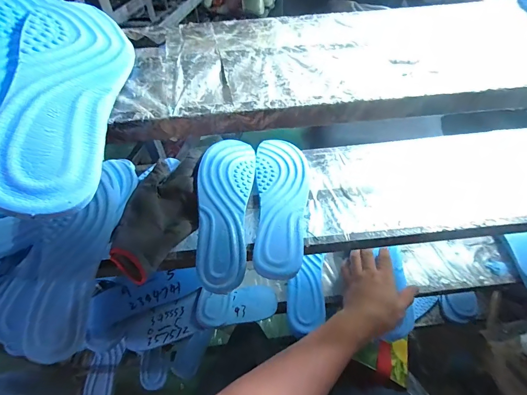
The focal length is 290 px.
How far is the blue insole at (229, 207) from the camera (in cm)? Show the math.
Opposite edges: (229, 139), (214, 292)
Actual span ~ 22.0 cm
Span in the image = sqrt((229 - 214)**2 + (292 - 139)**2) = 154 px
Depth = focal length * actual span / span in the image = 290 * 22.0 / 154 = 41.4 cm
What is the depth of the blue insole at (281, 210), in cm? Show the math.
Opposite edges: (284, 140), (279, 280)
Actual span ~ 20.4 cm
Span in the image = sqrt((284 - 279)**2 + (280 - 140)**2) = 140 px
Depth = focal length * actual span / span in the image = 290 * 20.4 / 140 = 42.3 cm
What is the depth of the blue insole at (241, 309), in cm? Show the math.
Opposite edges: (195, 309), (277, 303)
Actual span ~ 14.5 cm
Span in the image = sqrt((277 - 195)**2 + (309 - 303)**2) = 82 px
Depth = focal length * actual span / span in the image = 290 * 14.5 / 82 = 51.3 cm
